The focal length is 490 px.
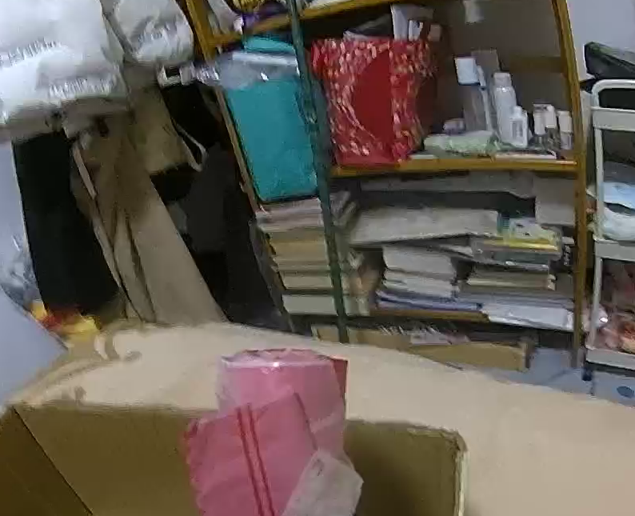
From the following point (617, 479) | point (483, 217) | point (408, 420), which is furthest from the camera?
point (483, 217)

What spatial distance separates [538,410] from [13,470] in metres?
0.34

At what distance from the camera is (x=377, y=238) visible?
1.01m

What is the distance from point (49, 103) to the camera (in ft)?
2.35

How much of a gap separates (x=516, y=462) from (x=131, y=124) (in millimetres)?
1018

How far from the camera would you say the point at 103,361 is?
1.686 ft

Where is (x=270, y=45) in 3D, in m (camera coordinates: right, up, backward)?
(-0.080, 0.416, -0.890)

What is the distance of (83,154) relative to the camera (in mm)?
962

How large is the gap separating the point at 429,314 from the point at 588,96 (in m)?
0.55

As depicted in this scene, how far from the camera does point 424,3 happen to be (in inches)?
32.71

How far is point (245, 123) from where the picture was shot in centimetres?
93.3

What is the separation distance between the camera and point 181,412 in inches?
7.84

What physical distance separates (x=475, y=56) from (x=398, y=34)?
159 millimetres

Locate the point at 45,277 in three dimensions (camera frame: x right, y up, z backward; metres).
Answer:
(-0.620, -0.018, -1.016)

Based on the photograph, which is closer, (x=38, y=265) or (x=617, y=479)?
(x=617, y=479)

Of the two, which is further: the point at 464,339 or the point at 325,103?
the point at 464,339

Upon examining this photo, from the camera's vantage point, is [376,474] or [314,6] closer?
[376,474]

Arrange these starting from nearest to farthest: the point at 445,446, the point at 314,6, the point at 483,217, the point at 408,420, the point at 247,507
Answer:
the point at 247,507, the point at 445,446, the point at 408,420, the point at 314,6, the point at 483,217

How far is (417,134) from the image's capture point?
3.013 ft

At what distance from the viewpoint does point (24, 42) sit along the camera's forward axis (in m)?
0.69

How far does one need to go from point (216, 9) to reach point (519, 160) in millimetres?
637

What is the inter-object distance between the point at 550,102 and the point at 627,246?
34.7cm

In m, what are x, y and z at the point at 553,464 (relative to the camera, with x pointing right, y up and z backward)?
(0.151, -0.119, -0.263)
